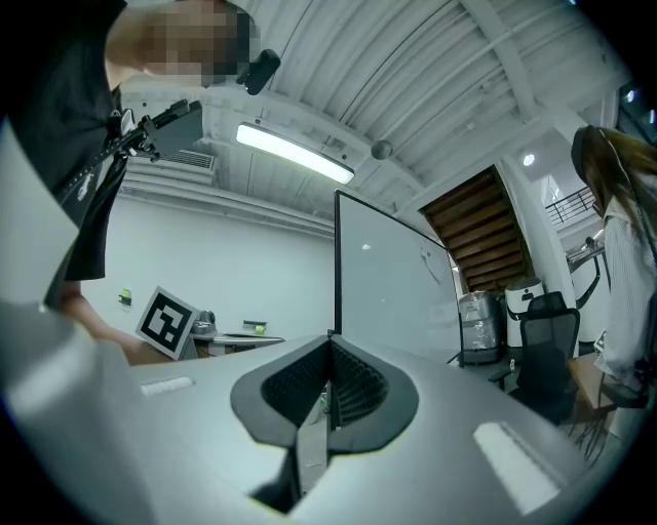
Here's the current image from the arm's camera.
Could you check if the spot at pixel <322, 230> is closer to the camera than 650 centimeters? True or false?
true
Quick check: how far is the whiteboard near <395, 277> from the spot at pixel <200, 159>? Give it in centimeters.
247.5 centimeters
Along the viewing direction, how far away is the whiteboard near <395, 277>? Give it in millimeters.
705 millimeters
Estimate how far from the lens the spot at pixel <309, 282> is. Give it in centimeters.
255.0 centimeters
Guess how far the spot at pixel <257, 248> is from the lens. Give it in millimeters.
2303 millimeters
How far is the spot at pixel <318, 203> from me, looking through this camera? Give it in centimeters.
247.5 centimeters
